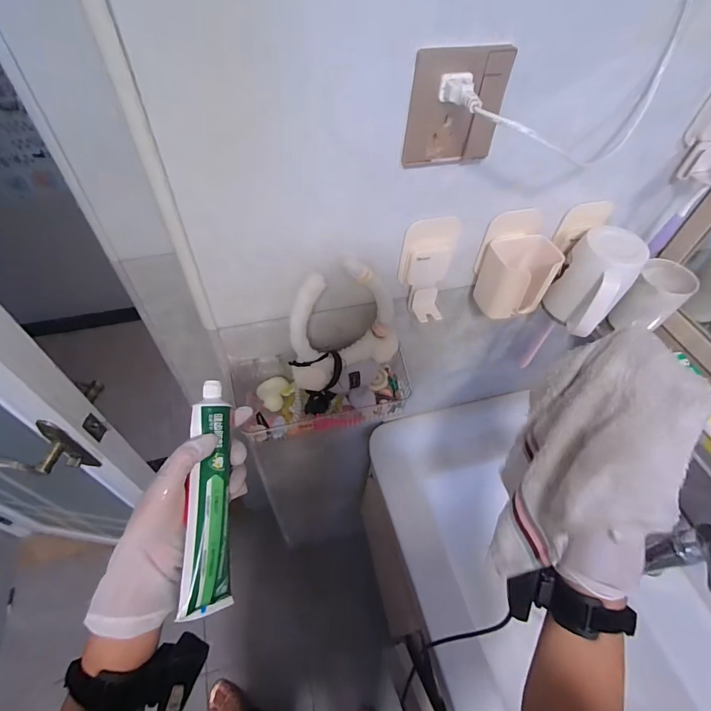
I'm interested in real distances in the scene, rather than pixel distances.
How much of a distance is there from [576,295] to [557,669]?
399 mm

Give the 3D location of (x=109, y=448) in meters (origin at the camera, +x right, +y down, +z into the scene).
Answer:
(-0.412, 0.156, 0.651)

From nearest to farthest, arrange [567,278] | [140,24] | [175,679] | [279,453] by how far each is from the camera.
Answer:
[140,24] < [175,679] < [567,278] < [279,453]

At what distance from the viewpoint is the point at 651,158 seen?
1.563 feet

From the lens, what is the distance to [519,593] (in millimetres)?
394

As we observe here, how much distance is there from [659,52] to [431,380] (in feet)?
1.630

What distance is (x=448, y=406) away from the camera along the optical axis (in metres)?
0.811

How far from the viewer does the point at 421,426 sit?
794mm

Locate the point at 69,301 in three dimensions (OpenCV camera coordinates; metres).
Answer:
(-1.418, -0.265, 1.938)

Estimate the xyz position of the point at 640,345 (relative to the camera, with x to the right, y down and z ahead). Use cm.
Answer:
(22.4, -0.7, 32.3)

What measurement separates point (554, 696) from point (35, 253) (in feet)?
7.364

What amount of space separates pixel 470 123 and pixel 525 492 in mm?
340

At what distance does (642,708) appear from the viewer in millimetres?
639

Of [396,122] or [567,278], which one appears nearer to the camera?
[396,122]

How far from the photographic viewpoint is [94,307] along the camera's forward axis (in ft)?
6.728

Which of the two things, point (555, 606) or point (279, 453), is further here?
point (279, 453)

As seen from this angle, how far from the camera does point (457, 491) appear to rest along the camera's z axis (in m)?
0.731

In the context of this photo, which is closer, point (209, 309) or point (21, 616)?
point (209, 309)

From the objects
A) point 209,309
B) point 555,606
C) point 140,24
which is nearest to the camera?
point 140,24

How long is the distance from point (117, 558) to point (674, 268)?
743mm

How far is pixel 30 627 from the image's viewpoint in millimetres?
1285

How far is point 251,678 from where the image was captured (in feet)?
4.530

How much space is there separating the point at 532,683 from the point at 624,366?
0.994ft
